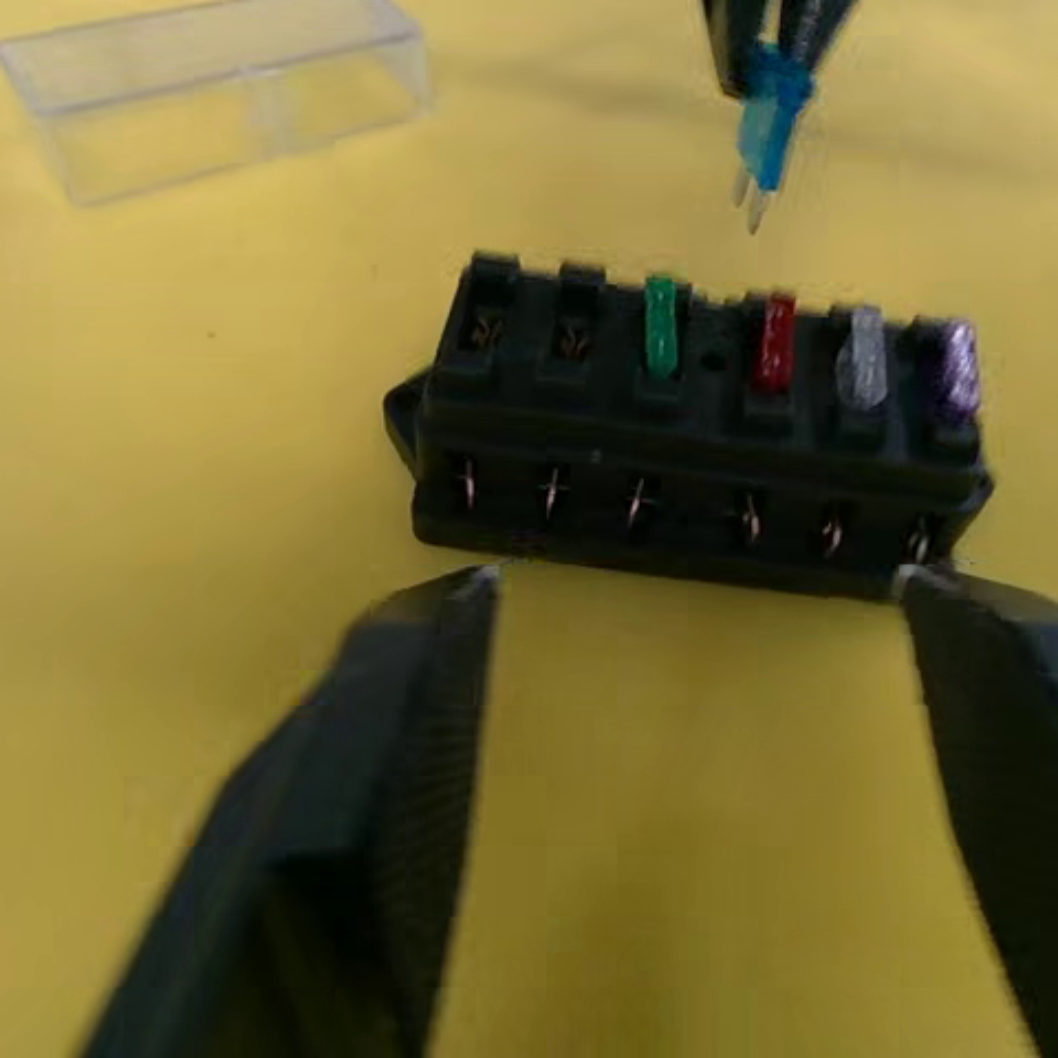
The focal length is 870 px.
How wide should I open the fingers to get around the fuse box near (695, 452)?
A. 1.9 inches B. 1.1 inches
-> A. 1.9 inches
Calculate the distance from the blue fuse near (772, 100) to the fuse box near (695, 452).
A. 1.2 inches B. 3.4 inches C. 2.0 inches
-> C. 2.0 inches
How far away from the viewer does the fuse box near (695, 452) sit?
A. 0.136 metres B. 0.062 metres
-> A. 0.136 metres
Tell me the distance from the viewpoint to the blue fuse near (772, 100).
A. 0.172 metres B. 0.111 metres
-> B. 0.111 metres
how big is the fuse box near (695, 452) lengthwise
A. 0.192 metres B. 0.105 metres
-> B. 0.105 metres
